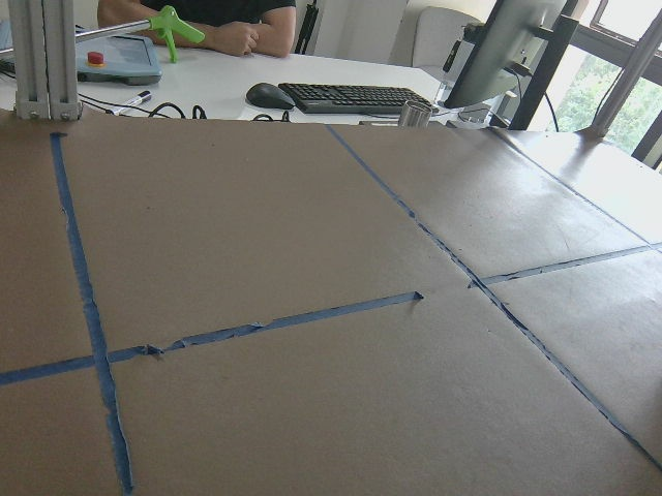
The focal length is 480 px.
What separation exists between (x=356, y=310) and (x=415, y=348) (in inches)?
2.57

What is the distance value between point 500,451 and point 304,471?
0.518ft

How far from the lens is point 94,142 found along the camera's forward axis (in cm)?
57.7

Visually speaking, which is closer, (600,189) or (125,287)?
(125,287)

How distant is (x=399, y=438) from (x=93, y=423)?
212 mm

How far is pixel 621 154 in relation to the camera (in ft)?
3.738

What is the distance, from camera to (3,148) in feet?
1.702

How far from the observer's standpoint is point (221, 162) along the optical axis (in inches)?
24.37

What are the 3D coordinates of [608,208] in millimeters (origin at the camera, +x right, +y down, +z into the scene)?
(485, -75, 840)

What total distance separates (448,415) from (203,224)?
30.3 centimetres

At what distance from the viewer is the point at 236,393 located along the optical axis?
1.158ft

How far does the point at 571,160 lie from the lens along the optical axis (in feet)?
3.295

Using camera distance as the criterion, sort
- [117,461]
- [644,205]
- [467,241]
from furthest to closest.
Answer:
[644,205] > [467,241] > [117,461]

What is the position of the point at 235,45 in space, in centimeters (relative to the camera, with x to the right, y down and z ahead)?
(-24.8, -53.0, 124.2)

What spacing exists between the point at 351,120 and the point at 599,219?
1.872 ft

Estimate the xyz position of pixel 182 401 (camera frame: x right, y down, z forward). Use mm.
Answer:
(-104, 106, 337)

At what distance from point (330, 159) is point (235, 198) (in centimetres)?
19.9

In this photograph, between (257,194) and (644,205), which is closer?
(257,194)

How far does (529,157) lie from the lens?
94.6 cm

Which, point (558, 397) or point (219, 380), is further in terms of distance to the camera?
point (558, 397)

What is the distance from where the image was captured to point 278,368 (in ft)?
1.250

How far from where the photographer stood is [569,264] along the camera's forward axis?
2.108 ft

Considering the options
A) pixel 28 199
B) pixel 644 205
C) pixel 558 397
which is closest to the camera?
pixel 558 397
